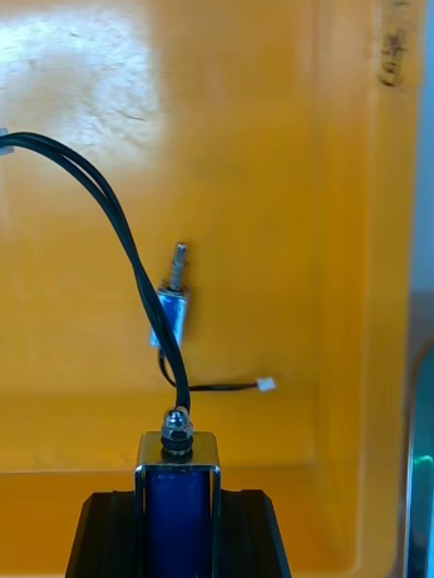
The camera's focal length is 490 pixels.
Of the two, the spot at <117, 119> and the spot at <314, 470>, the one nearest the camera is the spot at <117, 119>.
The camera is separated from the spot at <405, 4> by 5.8 inches.
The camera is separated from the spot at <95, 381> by 10.5 inches.
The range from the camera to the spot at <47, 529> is 9.9 inches.
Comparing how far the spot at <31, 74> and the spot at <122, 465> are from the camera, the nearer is the spot at <31, 74>.
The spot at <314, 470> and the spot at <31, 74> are 9.8 inches apart.
